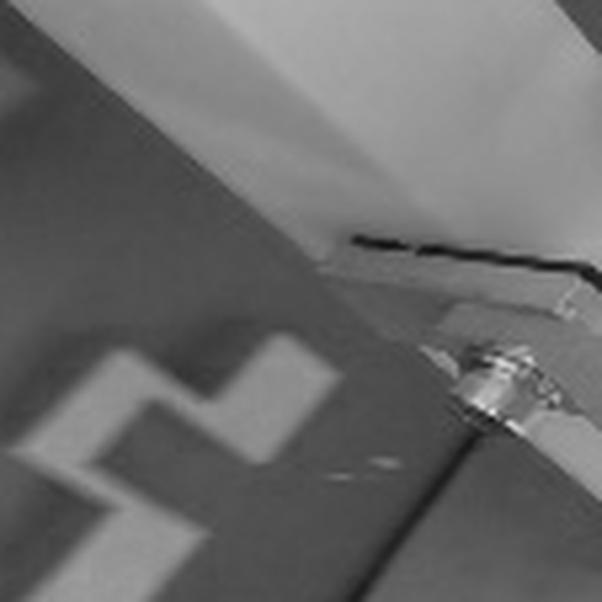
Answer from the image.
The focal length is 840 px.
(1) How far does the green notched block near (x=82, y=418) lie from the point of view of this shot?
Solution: Approx. 42.6cm.
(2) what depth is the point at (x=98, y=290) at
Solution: Approx. 45.2cm.
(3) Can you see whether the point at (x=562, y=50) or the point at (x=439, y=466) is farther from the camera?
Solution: The point at (x=439, y=466).
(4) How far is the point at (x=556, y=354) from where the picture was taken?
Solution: Approx. 12.5cm.
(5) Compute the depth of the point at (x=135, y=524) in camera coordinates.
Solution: Approx. 45.1cm.
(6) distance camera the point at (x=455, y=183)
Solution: Approx. 13.6cm.
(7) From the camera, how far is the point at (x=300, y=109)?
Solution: Approx. 12.3cm.
